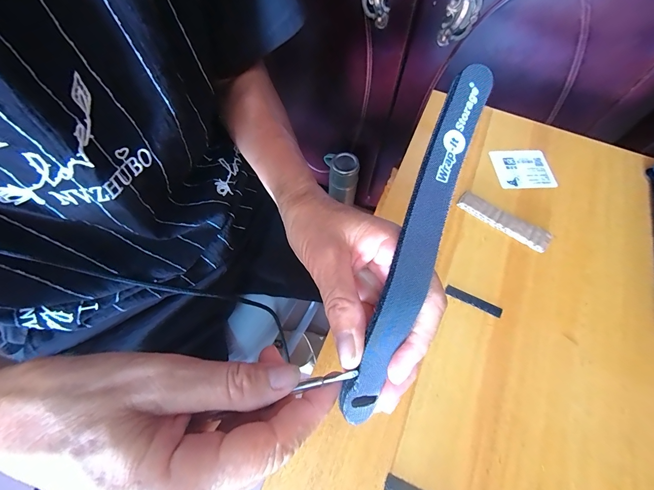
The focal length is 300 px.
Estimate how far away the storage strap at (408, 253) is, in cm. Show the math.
Edge pixels: (477, 79), (353, 425)
Real size ≈ 19.2 cm
Apparent size = √((477 - 353)² + (425 - 79)²) = 368 px
Depth = focal length · real size / apparent size = 300 · 19.2 / 368 = 15.7 cm
